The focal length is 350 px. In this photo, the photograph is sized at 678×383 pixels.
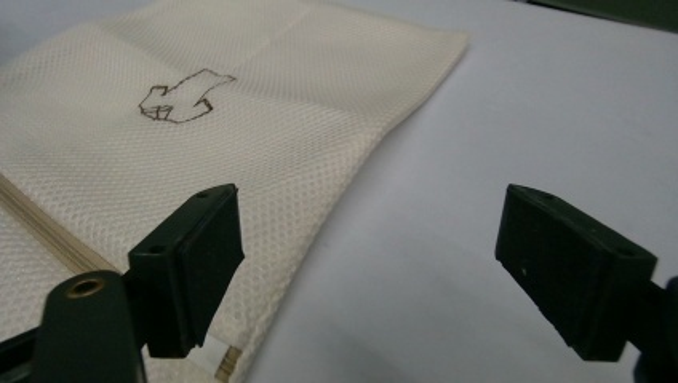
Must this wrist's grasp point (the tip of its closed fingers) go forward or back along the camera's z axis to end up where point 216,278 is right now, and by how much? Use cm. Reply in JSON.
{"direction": "back", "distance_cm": 3.0}

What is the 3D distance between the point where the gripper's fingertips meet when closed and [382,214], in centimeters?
7.4

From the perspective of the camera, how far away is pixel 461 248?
6.77 inches

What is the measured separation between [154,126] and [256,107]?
66 millimetres

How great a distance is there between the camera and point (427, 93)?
0.803ft

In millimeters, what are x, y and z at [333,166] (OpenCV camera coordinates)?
(-3, -13, 182)

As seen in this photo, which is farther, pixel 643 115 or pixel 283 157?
pixel 643 115

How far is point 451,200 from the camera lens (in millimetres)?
191

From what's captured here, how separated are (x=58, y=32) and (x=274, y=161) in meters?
0.28

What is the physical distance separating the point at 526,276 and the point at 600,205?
14.1 cm

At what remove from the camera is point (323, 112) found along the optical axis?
0.714ft

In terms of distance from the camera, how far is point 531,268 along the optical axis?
0.284ft

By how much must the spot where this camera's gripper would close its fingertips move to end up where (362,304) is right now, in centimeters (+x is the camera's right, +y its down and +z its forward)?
(0.2, 4.3, 4.1)

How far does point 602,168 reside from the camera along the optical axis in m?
0.21

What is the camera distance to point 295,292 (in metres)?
0.16

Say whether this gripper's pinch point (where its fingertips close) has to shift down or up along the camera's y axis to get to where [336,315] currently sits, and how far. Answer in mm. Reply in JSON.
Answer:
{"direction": "down", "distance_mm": 47}

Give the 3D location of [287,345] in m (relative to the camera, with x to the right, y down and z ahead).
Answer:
(-0.021, 0.064, 0.143)

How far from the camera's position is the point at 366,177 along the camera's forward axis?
201 millimetres

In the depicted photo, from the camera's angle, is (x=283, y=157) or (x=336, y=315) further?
(x=283, y=157)

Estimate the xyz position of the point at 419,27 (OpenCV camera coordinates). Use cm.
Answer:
(7.2, -14.4, 30.6)

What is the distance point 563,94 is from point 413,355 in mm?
224

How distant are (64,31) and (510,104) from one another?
1.197ft

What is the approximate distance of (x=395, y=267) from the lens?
16.5 cm

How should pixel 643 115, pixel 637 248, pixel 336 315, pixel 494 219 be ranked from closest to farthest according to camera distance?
pixel 637 248, pixel 336 315, pixel 494 219, pixel 643 115

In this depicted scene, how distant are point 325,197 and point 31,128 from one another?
20.7 centimetres

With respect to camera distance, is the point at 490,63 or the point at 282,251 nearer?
the point at 282,251

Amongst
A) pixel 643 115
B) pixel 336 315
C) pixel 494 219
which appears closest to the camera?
pixel 336 315
